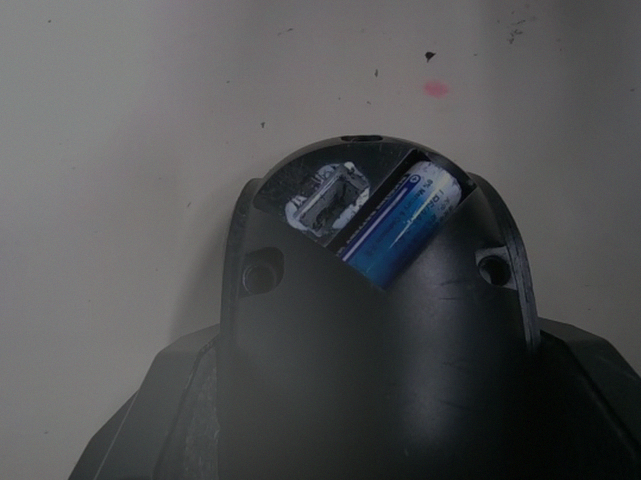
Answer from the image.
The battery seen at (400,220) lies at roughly 85 mm from the camera.
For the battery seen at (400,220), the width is 11 mm.
